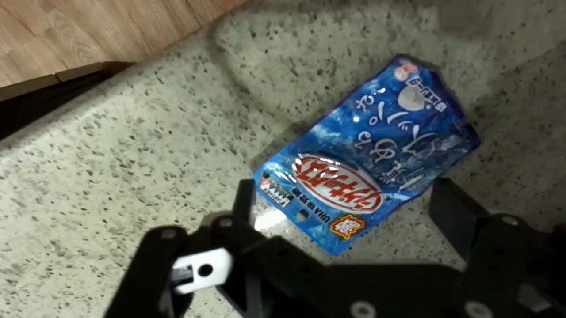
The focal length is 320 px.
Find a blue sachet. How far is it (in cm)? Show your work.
Location: (374, 151)
Edges: (292, 219), (448, 92)
Size in pixels = sqrt((448 - 292)^2 + (219 - 92)^2) = 201 px
Real size: about 11.8 cm
Depth = focal length * real size / size in pixels = 320 * 11.8 / 201 = 18.8 cm
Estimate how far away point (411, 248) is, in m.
0.230
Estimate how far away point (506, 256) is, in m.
0.090
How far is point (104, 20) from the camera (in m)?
0.876
